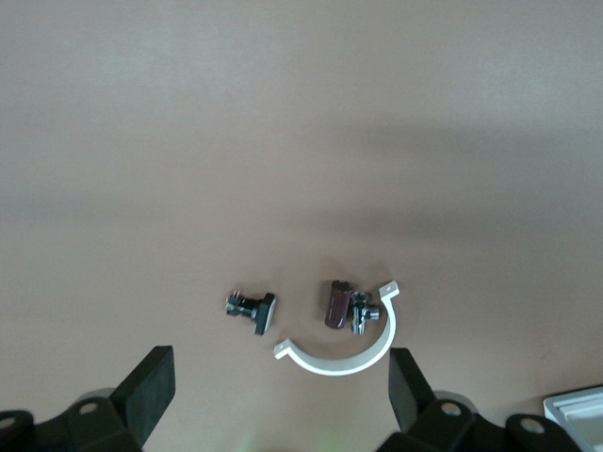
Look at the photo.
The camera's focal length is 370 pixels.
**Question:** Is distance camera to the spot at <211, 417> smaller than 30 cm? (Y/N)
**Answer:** N

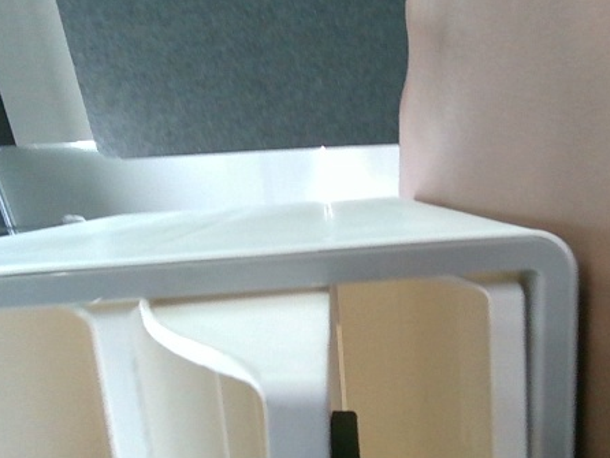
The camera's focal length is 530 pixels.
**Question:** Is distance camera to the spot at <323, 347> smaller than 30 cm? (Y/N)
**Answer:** Y

